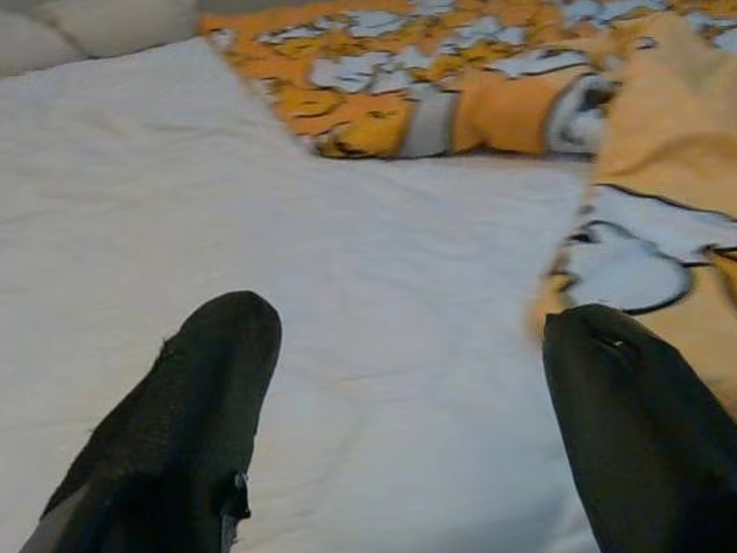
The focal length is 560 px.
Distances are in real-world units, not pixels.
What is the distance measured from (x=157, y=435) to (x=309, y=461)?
0.893 ft

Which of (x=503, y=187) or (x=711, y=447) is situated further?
(x=503, y=187)

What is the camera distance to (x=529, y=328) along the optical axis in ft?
1.246

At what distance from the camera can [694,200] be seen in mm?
459

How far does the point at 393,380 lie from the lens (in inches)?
14.11

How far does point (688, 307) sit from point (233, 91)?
2.290 feet

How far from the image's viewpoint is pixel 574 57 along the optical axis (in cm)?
57.2

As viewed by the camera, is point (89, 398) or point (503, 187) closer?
point (89, 398)

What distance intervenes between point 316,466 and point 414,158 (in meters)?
0.379

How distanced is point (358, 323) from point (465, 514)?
5.96 inches

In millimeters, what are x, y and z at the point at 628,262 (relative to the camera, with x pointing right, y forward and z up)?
(186, 400, 10)

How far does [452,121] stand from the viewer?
0.580 metres

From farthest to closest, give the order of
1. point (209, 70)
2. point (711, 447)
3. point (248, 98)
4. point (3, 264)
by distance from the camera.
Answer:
point (209, 70), point (248, 98), point (3, 264), point (711, 447)

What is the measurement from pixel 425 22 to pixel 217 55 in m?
0.387

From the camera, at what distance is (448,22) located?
103.7cm

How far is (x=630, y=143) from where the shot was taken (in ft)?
1.653

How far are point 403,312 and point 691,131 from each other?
306 millimetres

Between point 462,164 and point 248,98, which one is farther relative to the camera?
point 248,98

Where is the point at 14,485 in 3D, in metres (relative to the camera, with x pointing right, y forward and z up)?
(-0.203, 0.318, -0.120)

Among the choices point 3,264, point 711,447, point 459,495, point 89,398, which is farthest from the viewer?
point 3,264

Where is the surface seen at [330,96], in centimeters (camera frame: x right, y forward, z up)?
(-5.1, 76.1, 24.3)

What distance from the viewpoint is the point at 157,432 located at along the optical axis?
63mm

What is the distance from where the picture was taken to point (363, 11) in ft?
3.871
